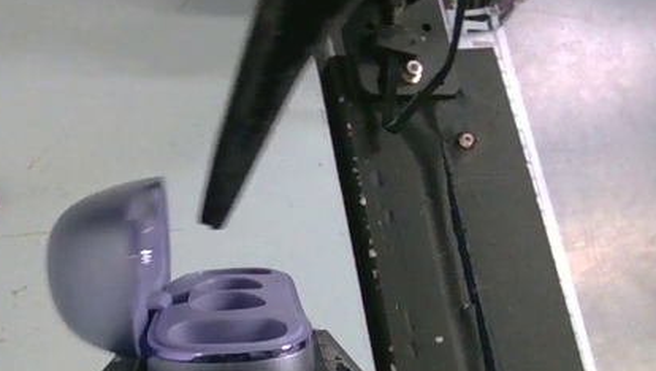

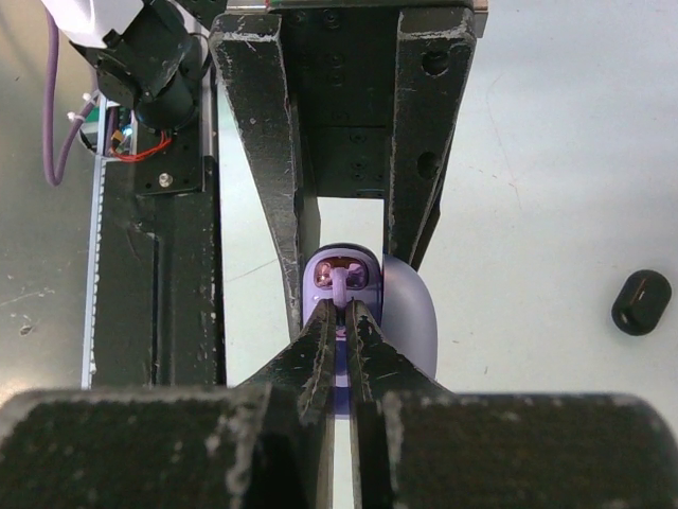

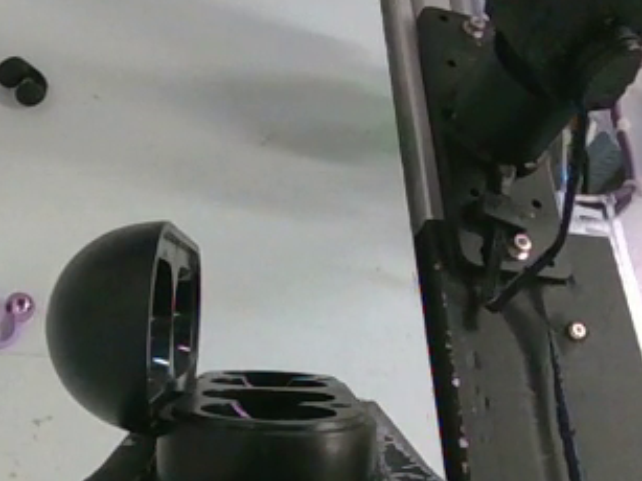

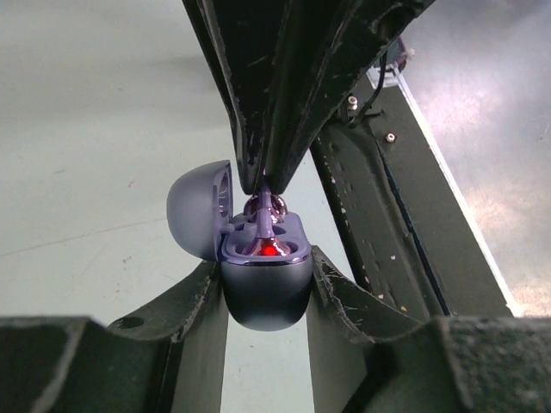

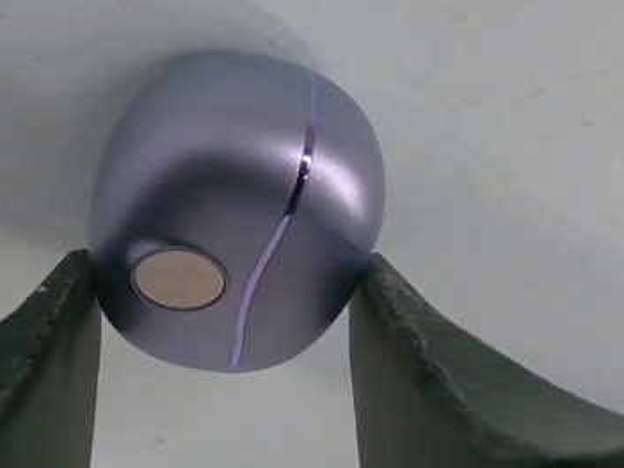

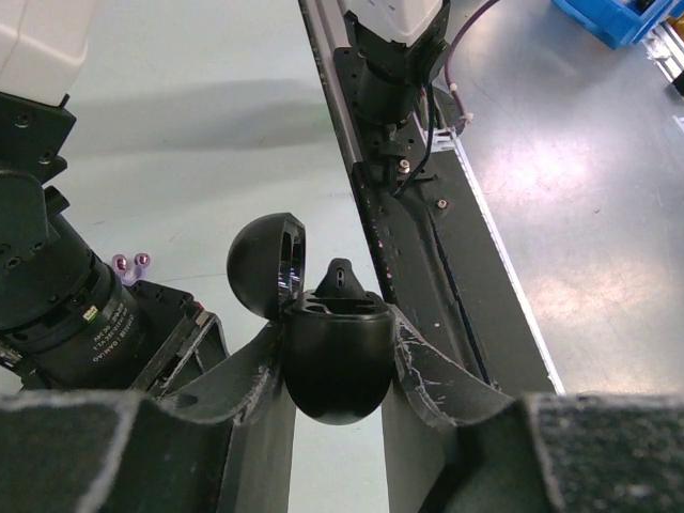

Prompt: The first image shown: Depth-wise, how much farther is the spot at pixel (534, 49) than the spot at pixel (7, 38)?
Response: about 4.7 inches

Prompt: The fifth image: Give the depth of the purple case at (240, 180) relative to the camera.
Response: about 4.5 inches

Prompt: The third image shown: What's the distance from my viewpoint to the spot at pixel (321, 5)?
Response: about 22.6 inches

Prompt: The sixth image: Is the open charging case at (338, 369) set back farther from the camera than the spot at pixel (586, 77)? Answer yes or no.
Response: no

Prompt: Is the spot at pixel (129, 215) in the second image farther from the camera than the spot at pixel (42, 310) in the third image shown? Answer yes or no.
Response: yes

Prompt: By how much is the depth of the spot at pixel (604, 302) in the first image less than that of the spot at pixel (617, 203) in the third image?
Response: 5.0 inches

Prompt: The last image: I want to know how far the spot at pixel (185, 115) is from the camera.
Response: about 18.6 inches

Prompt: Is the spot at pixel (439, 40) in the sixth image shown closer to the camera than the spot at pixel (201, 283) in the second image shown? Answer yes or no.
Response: yes

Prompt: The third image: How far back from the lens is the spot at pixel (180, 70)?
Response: about 19.8 inches

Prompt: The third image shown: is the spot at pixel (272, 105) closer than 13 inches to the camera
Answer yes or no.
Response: no

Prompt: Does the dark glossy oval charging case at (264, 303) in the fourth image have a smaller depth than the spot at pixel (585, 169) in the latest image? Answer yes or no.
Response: yes

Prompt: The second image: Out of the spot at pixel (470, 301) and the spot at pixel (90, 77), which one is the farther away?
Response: the spot at pixel (90, 77)

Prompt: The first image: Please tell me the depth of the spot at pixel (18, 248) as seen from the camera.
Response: about 13.1 inches

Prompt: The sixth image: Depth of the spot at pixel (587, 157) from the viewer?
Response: about 21.3 inches

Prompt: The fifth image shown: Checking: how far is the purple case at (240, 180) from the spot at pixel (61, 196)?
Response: about 2.0 inches

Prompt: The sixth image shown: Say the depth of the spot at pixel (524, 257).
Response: about 18.0 inches

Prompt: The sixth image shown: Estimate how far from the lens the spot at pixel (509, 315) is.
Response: about 16.5 inches

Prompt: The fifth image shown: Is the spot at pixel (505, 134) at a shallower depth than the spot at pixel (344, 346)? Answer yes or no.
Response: yes

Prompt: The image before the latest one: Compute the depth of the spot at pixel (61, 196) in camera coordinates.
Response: about 5.8 inches

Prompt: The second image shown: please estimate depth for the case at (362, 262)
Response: about 6.0 inches

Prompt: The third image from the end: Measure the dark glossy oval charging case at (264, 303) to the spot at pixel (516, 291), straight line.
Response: about 12.7 inches

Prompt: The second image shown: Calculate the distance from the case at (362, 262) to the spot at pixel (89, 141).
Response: about 18.6 inches

